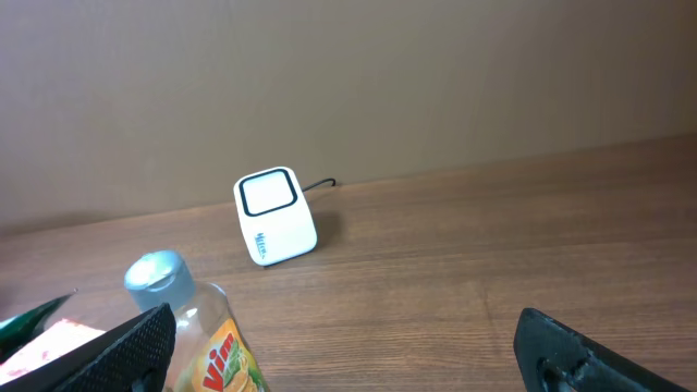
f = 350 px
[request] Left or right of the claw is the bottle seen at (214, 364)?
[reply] It's left for the bottle seen at (214, 364).
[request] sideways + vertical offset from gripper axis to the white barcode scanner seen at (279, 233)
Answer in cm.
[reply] You'd move 8.6 centimeters to the left and 16.0 centimeters down.
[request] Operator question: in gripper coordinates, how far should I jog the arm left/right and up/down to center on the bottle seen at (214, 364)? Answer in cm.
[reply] To center the bottle seen at (214, 364) on the tool axis, the gripper moves 7.8 centimeters to the left and 10.6 centimeters down.
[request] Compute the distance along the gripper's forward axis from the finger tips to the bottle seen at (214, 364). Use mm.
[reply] Roughly 75 millimeters ahead of the tips.
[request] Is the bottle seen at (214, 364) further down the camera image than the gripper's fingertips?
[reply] Yes.
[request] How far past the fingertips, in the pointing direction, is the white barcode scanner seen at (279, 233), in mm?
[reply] Estimated 316 millimeters.
